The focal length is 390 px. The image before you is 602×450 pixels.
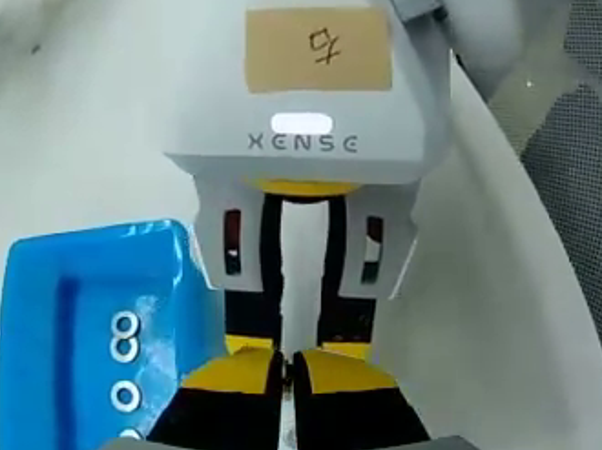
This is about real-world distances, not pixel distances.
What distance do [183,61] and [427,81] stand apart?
4.8 cm

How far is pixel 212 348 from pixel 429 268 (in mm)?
142

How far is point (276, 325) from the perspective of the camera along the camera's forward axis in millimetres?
156

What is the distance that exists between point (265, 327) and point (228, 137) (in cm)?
10.6

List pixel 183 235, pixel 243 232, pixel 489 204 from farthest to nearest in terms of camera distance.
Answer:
pixel 489 204
pixel 183 235
pixel 243 232

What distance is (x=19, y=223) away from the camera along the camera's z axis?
259 mm

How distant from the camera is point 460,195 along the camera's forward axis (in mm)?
259

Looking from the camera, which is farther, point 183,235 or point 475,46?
point 183,235

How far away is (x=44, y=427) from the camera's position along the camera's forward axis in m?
0.173

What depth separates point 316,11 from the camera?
0.060 metres

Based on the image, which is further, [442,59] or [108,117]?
[108,117]

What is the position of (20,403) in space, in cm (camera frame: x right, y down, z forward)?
(-15.7, 11.0, 16.1)

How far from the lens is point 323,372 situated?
9.9cm

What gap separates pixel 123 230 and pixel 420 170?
17.4 cm

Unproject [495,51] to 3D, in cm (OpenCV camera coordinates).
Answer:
(4.0, -3.4, 6.5)

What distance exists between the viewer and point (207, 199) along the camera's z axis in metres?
0.141

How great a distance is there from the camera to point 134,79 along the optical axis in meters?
0.334

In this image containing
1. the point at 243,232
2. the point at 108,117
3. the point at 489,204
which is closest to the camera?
the point at 243,232

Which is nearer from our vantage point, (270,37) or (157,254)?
(270,37)

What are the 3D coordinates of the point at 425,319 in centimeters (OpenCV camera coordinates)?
(7.5, 5.9, 22.0)

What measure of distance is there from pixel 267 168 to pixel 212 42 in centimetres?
2.6

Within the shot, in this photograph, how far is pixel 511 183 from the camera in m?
0.262

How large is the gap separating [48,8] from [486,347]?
69.9 cm
